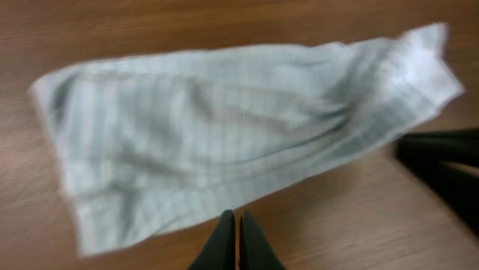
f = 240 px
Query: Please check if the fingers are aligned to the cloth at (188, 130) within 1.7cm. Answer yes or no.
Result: no
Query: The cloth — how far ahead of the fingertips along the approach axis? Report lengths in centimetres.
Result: 9.0cm
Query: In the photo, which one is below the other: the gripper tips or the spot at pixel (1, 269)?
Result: the spot at pixel (1, 269)
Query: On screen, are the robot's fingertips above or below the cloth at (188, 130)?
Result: below
